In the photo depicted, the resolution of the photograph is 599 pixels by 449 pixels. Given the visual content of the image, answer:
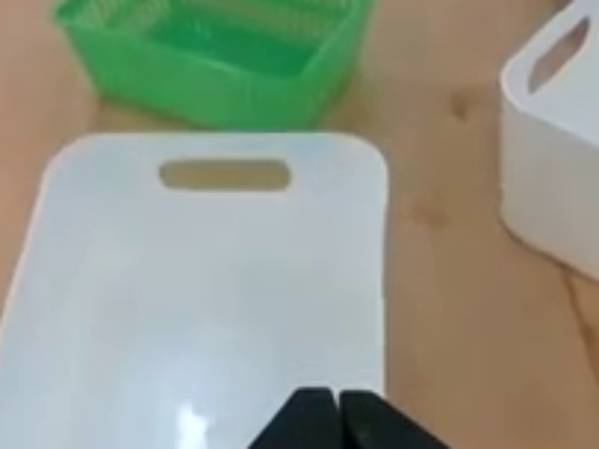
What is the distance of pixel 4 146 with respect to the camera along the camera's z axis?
0.523 m

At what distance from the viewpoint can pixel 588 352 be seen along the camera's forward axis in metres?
0.414

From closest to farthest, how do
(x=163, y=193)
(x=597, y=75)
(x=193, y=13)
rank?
(x=163, y=193) < (x=597, y=75) < (x=193, y=13)

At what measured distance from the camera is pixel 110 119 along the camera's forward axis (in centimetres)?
53.6

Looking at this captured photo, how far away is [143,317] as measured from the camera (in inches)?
16.61

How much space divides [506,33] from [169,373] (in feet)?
0.998

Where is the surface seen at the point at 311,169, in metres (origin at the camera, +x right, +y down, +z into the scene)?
(0.004, -0.022, 0.398)

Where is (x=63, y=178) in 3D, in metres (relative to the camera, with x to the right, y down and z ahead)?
(-0.097, -0.018, 0.388)

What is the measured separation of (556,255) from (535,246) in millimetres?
11

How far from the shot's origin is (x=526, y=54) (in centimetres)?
43.1

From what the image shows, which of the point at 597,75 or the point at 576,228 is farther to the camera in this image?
the point at 597,75

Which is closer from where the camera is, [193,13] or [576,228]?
[576,228]

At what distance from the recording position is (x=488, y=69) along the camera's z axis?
0.555 m

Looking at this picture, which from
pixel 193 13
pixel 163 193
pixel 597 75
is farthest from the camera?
pixel 193 13

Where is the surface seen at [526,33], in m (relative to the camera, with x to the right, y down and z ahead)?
(0.133, -0.111, 0.576)

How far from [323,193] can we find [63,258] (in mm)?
111

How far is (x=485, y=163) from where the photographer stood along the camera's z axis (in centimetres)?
49.9

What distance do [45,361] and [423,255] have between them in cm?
18.3

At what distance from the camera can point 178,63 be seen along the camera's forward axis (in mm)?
488

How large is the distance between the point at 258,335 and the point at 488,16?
0.917 ft

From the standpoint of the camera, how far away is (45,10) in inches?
24.16

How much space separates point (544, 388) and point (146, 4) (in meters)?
0.320
